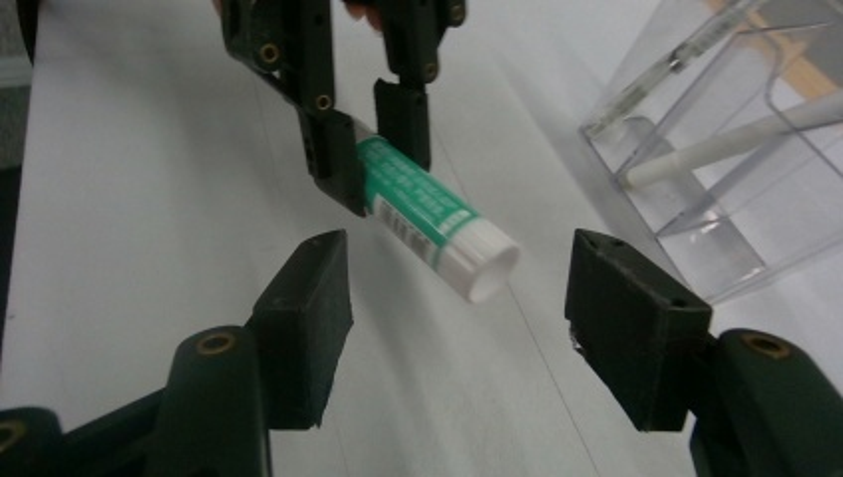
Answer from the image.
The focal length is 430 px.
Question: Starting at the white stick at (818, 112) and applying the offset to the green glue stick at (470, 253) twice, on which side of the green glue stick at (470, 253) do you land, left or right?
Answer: Left

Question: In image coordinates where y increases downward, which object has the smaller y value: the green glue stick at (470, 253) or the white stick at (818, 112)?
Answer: The white stick

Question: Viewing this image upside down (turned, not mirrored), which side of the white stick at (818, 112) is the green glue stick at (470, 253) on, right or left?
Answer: Right

